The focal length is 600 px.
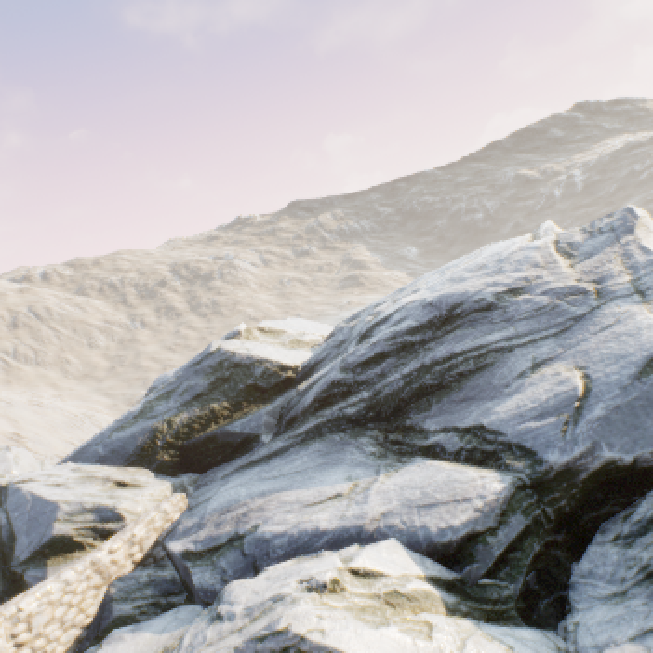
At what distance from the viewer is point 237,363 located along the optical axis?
71.8 ft

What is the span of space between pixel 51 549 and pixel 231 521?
5245 mm

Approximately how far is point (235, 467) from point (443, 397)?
714cm

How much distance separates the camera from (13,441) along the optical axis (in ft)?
229

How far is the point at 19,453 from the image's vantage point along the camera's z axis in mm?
28634

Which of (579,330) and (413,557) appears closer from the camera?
(413,557)

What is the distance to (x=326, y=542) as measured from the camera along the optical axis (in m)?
11.6

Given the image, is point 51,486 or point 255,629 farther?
point 51,486

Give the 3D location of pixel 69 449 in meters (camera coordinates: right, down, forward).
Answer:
(-31.44, 14.80, 74.34)

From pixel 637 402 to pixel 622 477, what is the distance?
4.54 ft

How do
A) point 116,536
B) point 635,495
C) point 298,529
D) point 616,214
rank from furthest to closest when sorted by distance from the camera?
point 616,214 > point 116,536 > point 298,529 > point 635,495

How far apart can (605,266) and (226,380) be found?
12992 mm

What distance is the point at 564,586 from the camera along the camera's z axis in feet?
36.9

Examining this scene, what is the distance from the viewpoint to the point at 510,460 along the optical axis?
11592mm

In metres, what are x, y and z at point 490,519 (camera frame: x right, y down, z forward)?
(2.78, 3.25, 10.52)

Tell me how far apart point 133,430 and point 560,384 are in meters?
13.9

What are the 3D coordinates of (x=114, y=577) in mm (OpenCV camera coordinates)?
(-5130, 6006, 14987)

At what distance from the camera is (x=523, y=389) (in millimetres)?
13285

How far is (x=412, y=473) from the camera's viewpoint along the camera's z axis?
1280 centimetres

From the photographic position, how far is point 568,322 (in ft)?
47.3

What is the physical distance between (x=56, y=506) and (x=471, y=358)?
11.6 metres

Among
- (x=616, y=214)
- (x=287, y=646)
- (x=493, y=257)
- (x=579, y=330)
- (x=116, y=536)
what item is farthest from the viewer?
(x=493, y=257)
